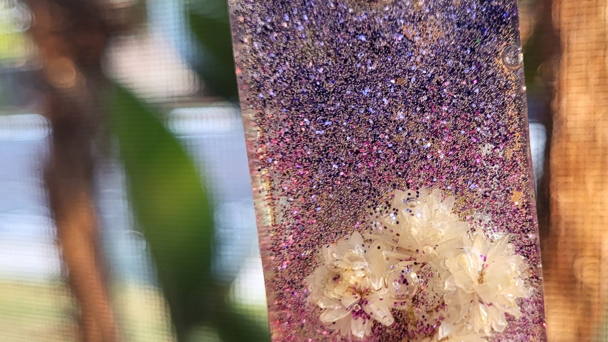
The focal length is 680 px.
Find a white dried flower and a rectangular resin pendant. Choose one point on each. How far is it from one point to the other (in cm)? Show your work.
White dried flower: pixel (423, 284), depth ≈ 5.3 cm
Rectangular resin pendant: pixel (396, 214), depth ≈ 5.3 cm
Gap across the image ≈ 0.6 cm
Depth gap = 5.3 − 5.3 = 0.0 cm
Straight-line distance = √(gap across the image² + depth gap²) = √(0.6² + 0.0²) = 0.6 cm
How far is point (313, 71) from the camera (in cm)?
5.4
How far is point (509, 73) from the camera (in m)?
0.05
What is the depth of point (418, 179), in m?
0.05
